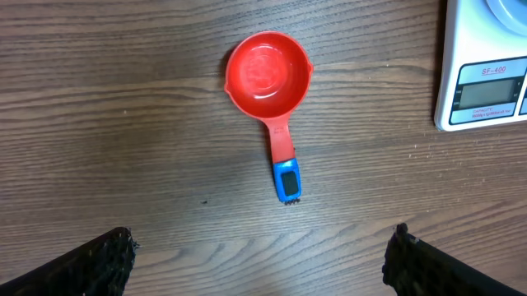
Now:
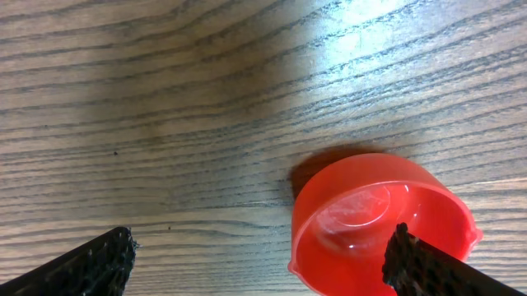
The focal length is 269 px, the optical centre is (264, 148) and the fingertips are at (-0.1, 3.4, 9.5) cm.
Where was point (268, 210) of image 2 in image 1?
[213, 79]
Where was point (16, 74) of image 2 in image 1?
out of view
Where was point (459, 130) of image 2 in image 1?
[310, 33]
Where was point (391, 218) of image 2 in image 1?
[281, 82]
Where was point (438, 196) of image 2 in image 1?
[295, 49]
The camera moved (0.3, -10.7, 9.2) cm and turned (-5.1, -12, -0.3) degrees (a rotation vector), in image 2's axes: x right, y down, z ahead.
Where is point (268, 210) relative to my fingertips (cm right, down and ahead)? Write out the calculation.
In image 1: (213, 79)
Lens distortion: small
Corrected for the turn = (213, 79) rotated by (5.1, 12, 0.3) degrees = (270, 54)
Disparity in y = 54 − 210 = -156 px
Pixels from centre = 54 − 148 = -94 px
Depth = (focal length × move down − pixels from centre × move ahead) / disparity = (269 × (-10.7) − (-94) × 9.2) / (-156) = (-2878.3 − (-864.8)) / (-156) = -2013.5 / (-156) = 12.9 cm
Right of the camera = (x − centre x) × depth / focal length = (268 − 264) × 12.9 / 269 = 0.2 cm
Down from the camera = (y − centre y) × depth / focal length = (210 − 148) × 12.9 / 269 = 3.0 cm
Offset = (right, down, depth) − fingertips = (0.2, 3.0, 12.9) − (-0.1, 3.4, 9.5) = (0.3, -0.4, 3.4) cm
Is that point where the fingertips would close? no
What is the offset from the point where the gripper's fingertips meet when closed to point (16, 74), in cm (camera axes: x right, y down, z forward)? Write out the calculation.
In image 1: out of view, so can't triangulate
Depth by eye ≈ 11.4 cm
Right of the camera = (x − centre x) × depth / focal length = (16 − 264) × 11.4 / 269 = -10.5 cm
Down from the camera = (y − centre y) × depth / focal length = (74 − 148) × 11.4 / 269 = -3.1 cm
Offset = (right, down, depth) − fingertips = (-10.5, -3.1, 11.4) − (-0.1, 3.4, 9.5) = (-10.4, -6.5, 1.9) cm
Is that point where the fingertips would close? no
